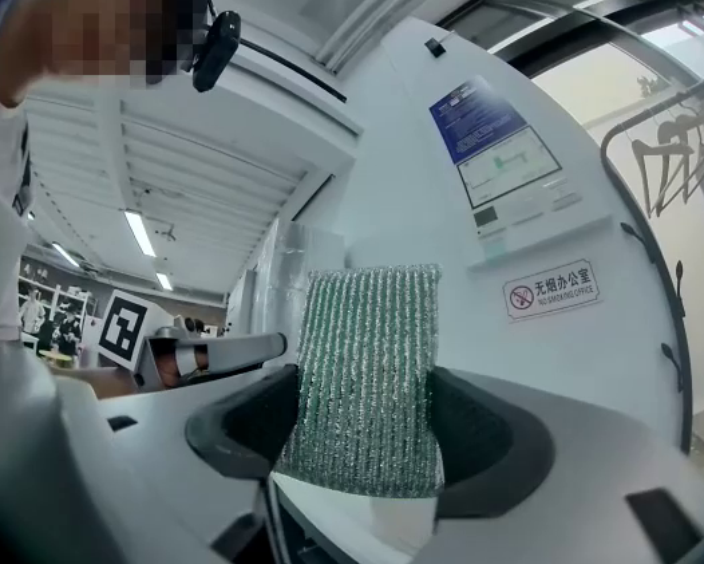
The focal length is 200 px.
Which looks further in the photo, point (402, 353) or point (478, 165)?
point (478, 165)

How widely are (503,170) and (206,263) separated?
4134 millimetres

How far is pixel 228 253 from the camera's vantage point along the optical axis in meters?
2.992

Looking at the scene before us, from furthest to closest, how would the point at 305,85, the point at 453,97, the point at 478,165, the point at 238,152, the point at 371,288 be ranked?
the point at 238,152 > the point at 305,85 > the point at 453,97 > the point at 478,165 > the point at 371,288

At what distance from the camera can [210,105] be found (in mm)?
841

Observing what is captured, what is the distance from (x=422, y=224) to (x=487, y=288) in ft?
1.185

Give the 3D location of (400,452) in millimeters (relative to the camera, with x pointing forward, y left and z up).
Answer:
(70, -19, -71)

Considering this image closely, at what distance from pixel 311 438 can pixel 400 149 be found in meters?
1.181

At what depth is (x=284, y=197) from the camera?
2014 mm

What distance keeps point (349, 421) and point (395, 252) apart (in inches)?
31.94

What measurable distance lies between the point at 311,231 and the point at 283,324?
1.468ft

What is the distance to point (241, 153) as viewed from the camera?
1460mm

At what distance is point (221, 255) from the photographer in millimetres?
3002

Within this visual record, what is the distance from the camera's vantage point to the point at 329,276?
115mm

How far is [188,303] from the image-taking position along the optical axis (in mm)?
4383

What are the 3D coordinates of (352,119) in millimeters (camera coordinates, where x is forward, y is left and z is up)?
(1242, 6, 1202)

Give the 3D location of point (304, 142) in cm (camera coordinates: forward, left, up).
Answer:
(116.0, 32.7, 92.4)

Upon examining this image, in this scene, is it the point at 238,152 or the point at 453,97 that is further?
the point at 238,152

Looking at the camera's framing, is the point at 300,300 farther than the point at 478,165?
Yes

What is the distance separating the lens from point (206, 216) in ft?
7.017

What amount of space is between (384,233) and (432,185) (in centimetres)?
30.4

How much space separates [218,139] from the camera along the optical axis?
50.78 inches

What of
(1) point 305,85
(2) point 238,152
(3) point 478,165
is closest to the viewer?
(3) point 478,165
